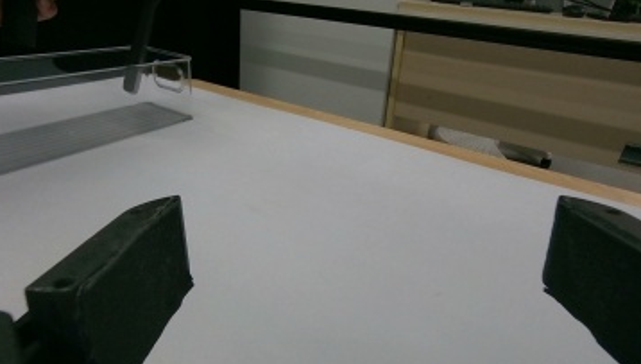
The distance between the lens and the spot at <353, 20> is 119 centimetres.
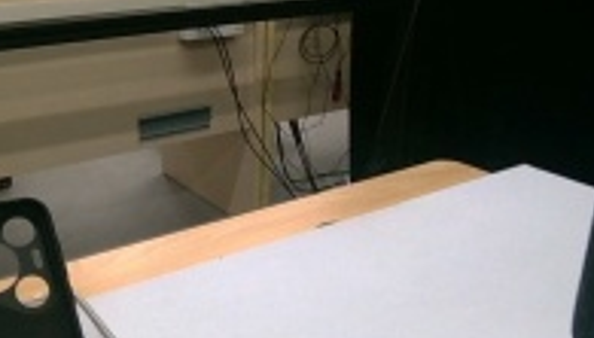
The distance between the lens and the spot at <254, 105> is 185 centimetres.
